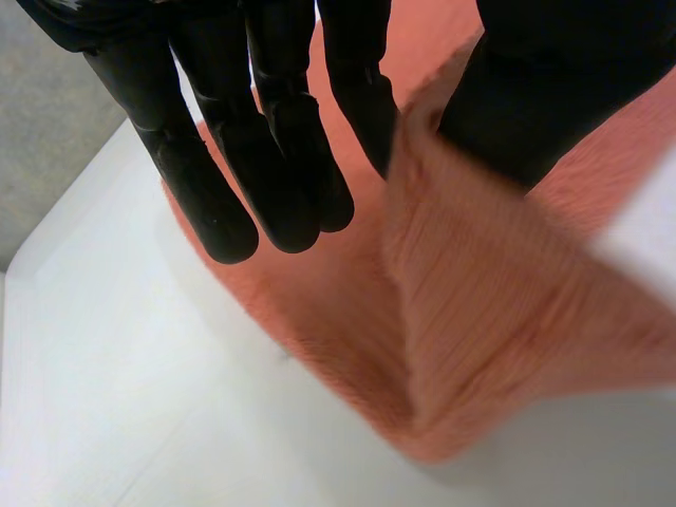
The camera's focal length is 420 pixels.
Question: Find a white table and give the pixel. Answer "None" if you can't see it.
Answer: x=127, y=401

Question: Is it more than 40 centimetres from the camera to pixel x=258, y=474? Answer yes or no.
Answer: No

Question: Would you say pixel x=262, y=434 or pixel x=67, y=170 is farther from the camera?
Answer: pixel x=67, y=170

